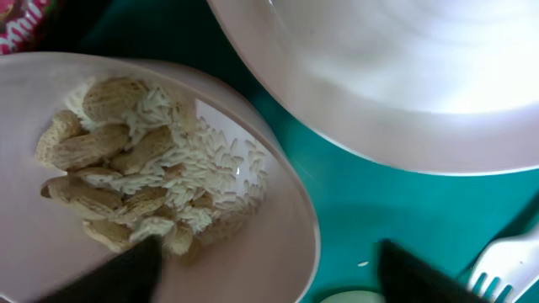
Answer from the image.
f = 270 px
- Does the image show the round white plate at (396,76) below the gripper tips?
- No
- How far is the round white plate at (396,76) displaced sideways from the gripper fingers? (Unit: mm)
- Right: 46 mm
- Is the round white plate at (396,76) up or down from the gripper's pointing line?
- Up
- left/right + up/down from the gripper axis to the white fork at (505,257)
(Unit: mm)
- Right: 127 mm and down: 42 mm
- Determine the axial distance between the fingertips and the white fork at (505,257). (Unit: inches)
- 1.4 in
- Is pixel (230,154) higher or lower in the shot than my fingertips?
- Higher
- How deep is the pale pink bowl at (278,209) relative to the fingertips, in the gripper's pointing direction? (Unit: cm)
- 2.3 cm
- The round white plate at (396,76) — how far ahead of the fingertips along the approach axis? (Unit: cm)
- 2.9 cm
